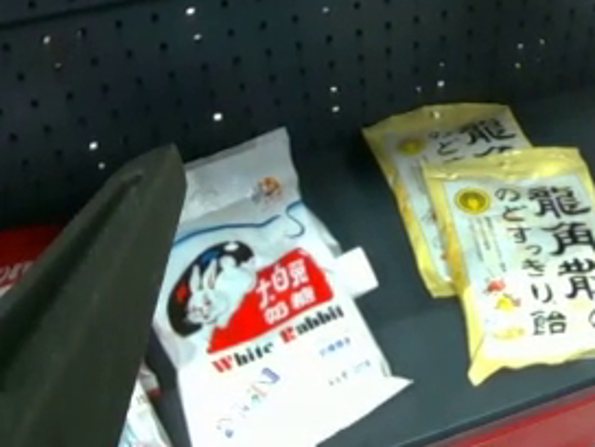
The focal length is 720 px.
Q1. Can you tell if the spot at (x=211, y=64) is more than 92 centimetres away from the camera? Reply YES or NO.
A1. NO

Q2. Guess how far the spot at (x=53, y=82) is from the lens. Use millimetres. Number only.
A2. 544

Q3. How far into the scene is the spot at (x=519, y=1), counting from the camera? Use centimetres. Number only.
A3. 58.1

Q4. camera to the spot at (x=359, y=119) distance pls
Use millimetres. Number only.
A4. 626

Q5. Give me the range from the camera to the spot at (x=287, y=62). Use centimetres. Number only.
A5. 57.4

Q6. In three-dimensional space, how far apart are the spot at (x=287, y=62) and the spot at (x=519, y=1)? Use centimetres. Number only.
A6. 20.3

